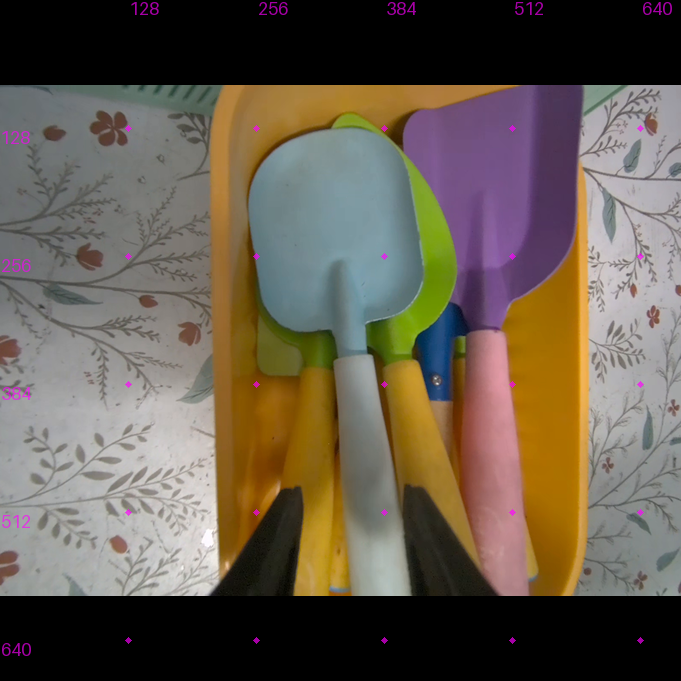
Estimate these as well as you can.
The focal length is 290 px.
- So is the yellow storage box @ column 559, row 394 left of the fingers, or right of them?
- Right.
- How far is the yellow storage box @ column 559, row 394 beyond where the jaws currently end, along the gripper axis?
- Approx. 53 mm.
